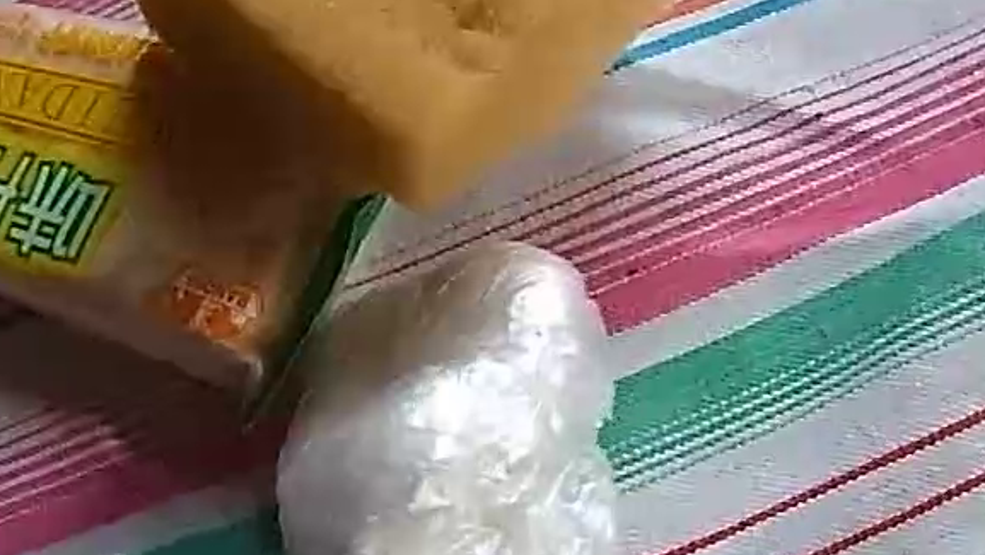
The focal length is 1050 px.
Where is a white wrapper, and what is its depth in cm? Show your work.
Pixel: (444, 480)
Opposite edges: (289, 552), (615, 520)
Size in the image = sqrt((615 - 289)^2 + (552 - 520)^2) = 328 px
Actual size ≈ 4.0 cm
Depth = focal length * actual size / size in the image = 1050 * 4.0 / 328 = 12.8 cm
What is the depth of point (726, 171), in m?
0.149
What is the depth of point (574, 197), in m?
0.154
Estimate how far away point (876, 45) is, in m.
0.149
